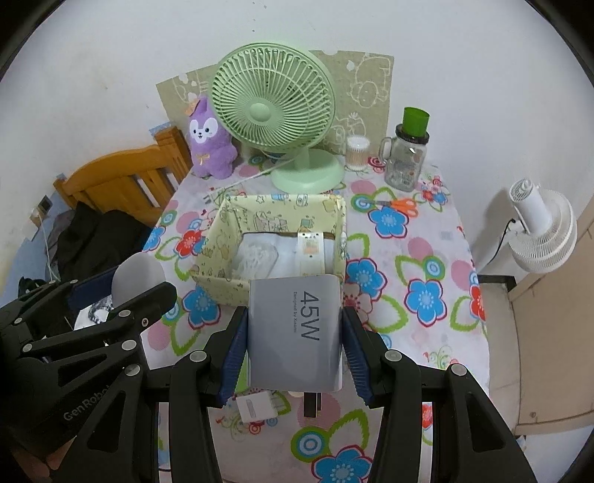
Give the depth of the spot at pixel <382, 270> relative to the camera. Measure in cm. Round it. 36 centimeters
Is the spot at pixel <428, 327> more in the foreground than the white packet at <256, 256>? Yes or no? Yes
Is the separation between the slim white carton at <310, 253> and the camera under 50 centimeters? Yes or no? Yes
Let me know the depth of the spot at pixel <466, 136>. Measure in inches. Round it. 17 inches
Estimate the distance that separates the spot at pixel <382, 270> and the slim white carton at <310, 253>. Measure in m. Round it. 0.12 meters
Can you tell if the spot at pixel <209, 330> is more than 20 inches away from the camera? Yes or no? No
